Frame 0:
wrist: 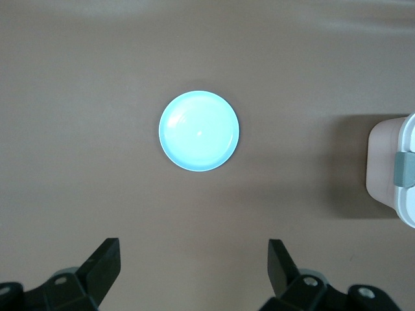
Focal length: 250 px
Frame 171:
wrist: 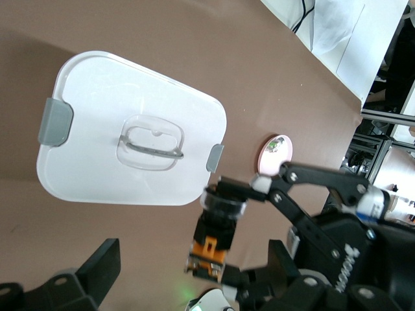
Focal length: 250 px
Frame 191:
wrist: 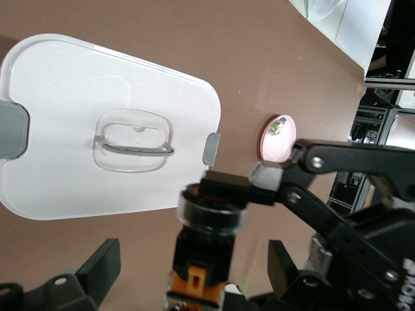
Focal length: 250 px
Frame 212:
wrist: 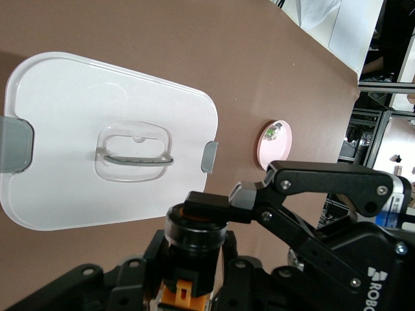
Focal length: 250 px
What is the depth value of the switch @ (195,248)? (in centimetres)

The camera is 13.2 cm from the switch @ (195,248).

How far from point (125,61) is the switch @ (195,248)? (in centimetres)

Just about 45.7 cm.

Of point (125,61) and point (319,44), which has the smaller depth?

It's point (125,61).

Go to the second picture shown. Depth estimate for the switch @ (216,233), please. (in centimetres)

The depth is 20.6 cm.

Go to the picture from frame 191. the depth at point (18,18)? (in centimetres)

Approximately 37.2 cm.

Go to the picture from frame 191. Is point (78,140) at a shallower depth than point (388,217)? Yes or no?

No.

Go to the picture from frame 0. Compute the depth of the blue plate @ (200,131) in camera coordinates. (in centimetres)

About 59.1 cm.

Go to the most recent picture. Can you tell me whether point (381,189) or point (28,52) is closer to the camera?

Point (381,189) sits closer.

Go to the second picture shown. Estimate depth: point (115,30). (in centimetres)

About 49.1 cm from the camera.

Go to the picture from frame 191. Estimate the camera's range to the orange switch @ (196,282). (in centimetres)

Roughly 18.7 cm.

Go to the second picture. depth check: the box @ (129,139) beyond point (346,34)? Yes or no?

No.

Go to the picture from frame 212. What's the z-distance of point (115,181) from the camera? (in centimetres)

38.2 cm from the camera.

